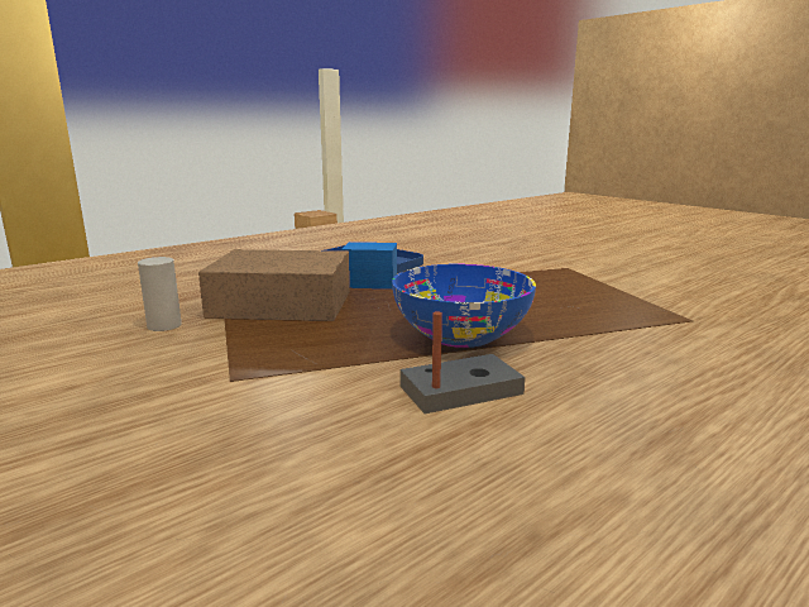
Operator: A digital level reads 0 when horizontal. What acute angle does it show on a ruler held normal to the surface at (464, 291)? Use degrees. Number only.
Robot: 32
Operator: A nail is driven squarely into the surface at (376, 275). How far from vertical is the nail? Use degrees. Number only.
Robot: 90
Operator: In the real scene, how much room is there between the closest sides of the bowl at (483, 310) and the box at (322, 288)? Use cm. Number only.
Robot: 6.6
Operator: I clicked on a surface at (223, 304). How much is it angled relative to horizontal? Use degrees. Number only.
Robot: 90
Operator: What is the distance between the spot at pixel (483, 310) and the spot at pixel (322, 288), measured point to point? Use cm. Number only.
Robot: 18.1
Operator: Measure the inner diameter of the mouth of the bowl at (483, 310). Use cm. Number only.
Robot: 12.7
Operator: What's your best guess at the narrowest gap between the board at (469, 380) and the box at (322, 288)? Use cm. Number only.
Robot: 16.1
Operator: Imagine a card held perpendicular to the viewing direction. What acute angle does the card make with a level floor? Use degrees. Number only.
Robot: 72
